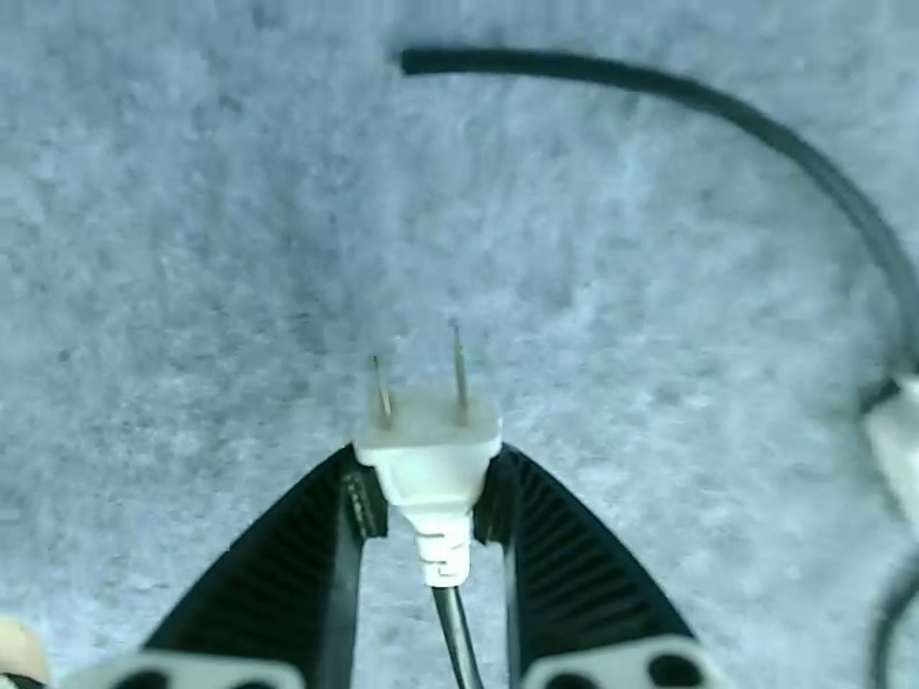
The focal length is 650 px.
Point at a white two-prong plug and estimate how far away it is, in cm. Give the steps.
Pixel: (428, 441)
Edge pixels: (382, 489), (500, 429)
Size in the image = √((500 - 382)² + (489 - 429)²) = 132 px
Actual size ≈ 2.3 cm
Distance = focal length · actual size / size in the image = 650 · 2.3 / 132 = 11.3 cm
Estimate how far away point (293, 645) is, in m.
0.079
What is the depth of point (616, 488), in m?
0.153
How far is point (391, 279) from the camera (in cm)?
13.0
